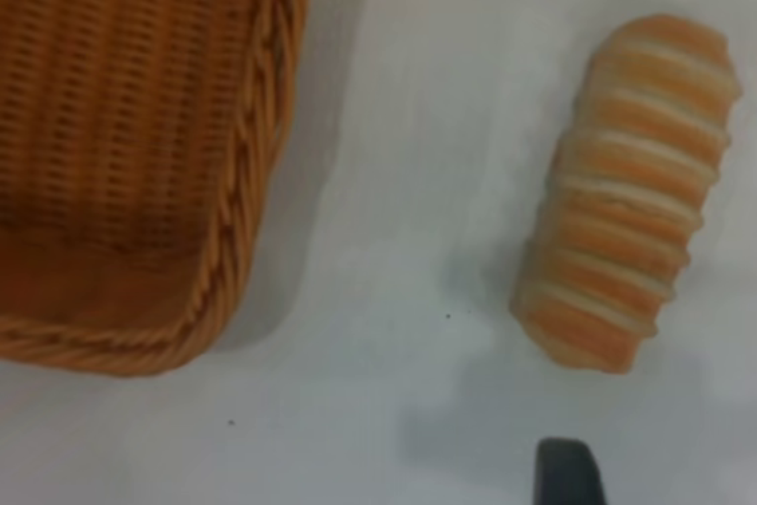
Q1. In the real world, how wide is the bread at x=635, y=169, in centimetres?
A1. 6.2

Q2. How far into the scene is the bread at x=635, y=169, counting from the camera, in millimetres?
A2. 310

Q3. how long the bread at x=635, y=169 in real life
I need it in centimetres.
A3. 14.2

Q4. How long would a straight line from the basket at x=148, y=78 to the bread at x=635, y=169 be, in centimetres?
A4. 20.3

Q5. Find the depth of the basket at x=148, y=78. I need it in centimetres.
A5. 34.5

